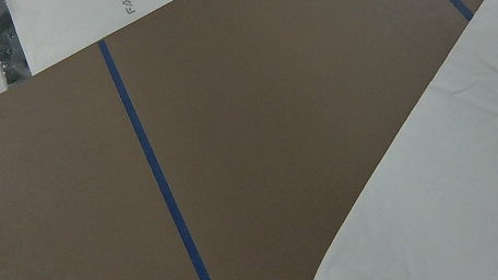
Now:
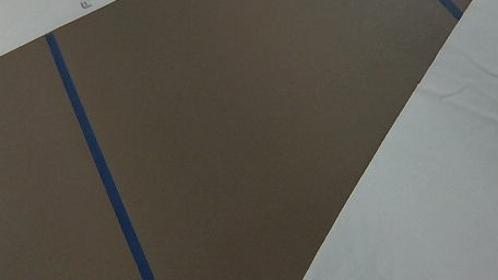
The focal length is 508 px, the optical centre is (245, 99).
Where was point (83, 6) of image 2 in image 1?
[128, 11]
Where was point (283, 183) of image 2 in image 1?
[308, 171]
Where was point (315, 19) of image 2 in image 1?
[336, 22]
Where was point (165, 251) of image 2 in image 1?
[207, 230]
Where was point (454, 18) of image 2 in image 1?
[465, 19]
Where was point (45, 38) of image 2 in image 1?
[97, 45]
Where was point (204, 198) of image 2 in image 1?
[239, 185]
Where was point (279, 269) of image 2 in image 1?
[304, 246]
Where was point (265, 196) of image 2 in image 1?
[293, 183]
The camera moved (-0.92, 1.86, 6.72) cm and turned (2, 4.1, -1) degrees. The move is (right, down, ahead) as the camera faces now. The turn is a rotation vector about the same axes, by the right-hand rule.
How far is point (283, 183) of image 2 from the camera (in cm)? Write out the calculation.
Same point in image 1: (308, 171)
Lens distortion: small
With the camera's turn undone = (308, 171) rotated by (-2, -4.1, 1) degrees = (270, 189)
Shift in x = 270 - 283 = -13 px
Pixels from centre = 270 - 245 = 25 px
Depth = (focal length * move right - pixels from centre * move ahead) / shift = (508 * (-0.92) - 25 * 6.72) / (-13) = (-467.36 - 168) / (-13) = -635.36 / (-13) = 48.9 cm
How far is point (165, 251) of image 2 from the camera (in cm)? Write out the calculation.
Same point in image 1: (207, 230)
Lens distortion: small
With the camera's turn undone = (207, 230) rotated by (-2, -4.1, 1) degrees = (167, 249)
Shift in x = 167 - 165 = 2 px, too small to triangulate
Depth ~ 46.2 cm
